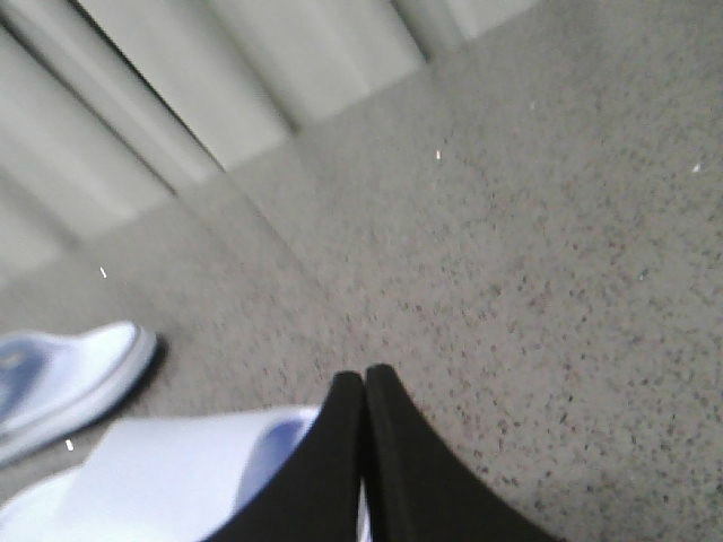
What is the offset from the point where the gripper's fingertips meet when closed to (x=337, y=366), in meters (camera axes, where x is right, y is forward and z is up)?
(-0.016, 0.177, -0.025)

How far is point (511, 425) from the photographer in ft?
0.71

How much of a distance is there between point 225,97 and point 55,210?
0.28m

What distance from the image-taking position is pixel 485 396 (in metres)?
0.23

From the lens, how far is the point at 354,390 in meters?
0.10

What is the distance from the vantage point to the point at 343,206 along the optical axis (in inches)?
16.65

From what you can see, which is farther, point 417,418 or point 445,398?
point 445,398

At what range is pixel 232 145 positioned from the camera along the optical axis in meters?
0.63

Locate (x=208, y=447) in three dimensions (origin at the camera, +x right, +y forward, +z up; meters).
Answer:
(-0.065, 0.230, -0.078)

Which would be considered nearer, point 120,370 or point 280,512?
point 280,512

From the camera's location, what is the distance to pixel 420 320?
0.28m

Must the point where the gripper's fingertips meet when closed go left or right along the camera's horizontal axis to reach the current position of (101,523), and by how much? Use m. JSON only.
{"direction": "left", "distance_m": 0.101}

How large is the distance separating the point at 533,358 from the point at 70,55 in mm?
568

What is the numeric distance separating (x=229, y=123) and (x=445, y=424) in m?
0.47

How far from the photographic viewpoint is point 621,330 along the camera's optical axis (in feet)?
0.73

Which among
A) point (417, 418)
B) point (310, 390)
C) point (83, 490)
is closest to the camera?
point (417, 418)

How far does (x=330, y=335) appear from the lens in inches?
12.42

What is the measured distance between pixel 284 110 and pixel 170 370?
1.128 ft

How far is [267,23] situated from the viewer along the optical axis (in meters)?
0.56

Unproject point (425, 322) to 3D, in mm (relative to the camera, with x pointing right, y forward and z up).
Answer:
(30, 283, -32)

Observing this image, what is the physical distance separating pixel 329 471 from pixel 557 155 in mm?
291

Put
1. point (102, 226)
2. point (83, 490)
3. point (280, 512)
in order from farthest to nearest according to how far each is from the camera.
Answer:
1. point (102, 226)
2. point (83, 490)
3. point (280, 512)

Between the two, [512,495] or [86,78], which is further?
[86,78]

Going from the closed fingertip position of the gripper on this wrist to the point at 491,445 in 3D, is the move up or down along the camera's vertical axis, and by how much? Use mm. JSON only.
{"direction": "down", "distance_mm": 40}

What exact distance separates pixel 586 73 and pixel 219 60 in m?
0.37

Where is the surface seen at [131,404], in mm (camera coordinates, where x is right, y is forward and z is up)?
(-153, 364, -95)

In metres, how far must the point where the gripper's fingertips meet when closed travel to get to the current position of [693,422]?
0.13
